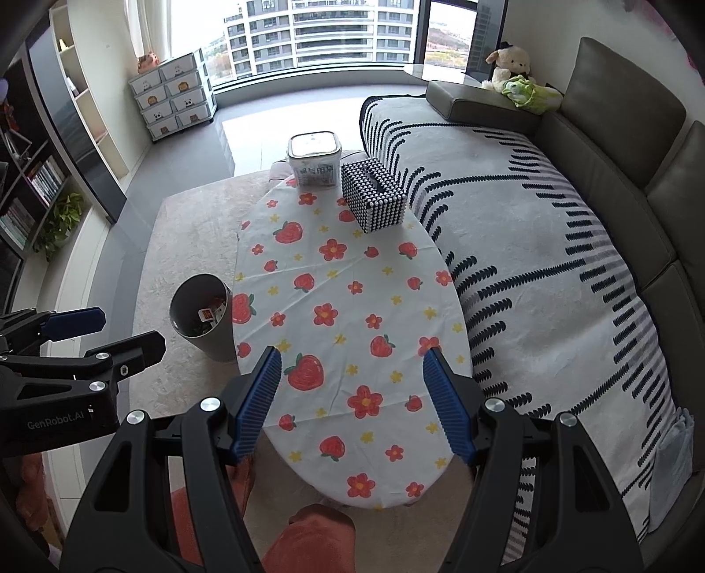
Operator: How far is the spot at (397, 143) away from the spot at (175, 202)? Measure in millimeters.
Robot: Close to 1345 millimeters.
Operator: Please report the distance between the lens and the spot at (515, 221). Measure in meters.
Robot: Around 0.692 meters.
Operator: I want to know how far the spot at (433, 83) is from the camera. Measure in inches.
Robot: 38.5 inches.
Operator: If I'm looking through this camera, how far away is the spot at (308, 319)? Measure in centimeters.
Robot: 59.5 centimeters from the camera.
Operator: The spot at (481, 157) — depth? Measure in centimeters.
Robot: Roughly 85.6 centimeters.
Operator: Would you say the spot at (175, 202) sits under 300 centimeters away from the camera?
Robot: Yes.
